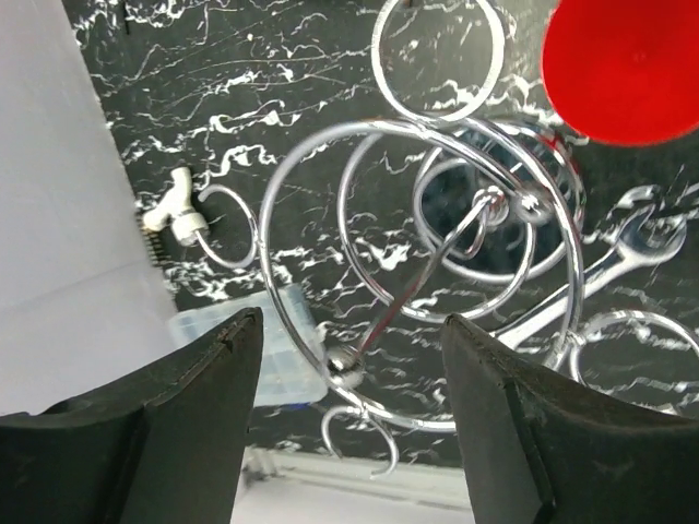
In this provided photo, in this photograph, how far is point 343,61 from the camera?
43.5cm

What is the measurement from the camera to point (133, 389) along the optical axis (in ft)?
0.280

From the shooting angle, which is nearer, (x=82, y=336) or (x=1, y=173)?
(x=1, y=173)

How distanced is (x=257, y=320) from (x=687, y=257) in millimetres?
358

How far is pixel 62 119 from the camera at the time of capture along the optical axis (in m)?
0.565

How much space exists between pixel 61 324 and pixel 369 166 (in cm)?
39.2

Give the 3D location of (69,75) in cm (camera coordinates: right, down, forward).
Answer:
(-34.2, -22.7, 57.8)

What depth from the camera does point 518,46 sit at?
0.365 metres

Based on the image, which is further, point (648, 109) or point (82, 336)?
point (82, 336)

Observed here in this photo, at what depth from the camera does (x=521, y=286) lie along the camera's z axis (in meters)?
0.425

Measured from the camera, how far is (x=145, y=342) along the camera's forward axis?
624 mm

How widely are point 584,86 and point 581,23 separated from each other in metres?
0.029

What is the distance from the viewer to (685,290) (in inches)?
14.35

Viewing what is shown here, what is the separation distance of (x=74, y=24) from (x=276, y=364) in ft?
1.574

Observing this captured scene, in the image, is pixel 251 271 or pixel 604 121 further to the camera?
pixel 251 271

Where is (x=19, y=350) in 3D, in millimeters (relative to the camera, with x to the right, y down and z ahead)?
(-350, 95, 500)

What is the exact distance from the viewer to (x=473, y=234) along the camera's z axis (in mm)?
429

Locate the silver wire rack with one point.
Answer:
(494, 201)
